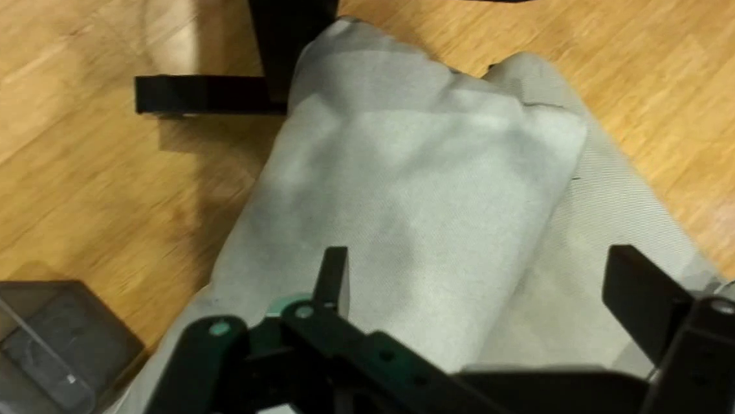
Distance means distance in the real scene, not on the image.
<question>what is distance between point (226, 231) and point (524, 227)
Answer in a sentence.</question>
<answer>The distance of point (226, 231) from point (524, 227) is about 31.4 in.</answer>
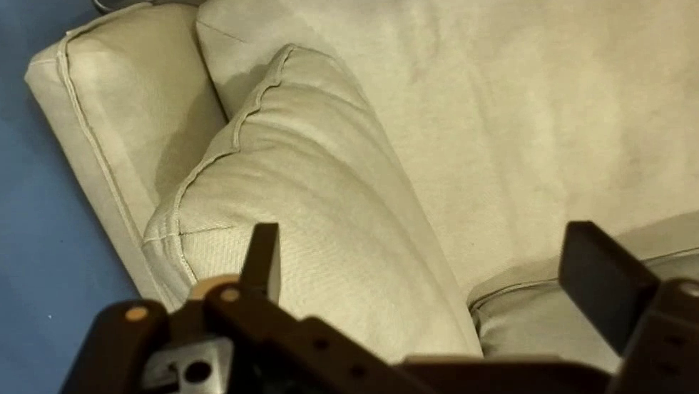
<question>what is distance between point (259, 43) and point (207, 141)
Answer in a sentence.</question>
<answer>The distance of point (259, 43) from point (207, 141) is about 5.3 in.</answer>
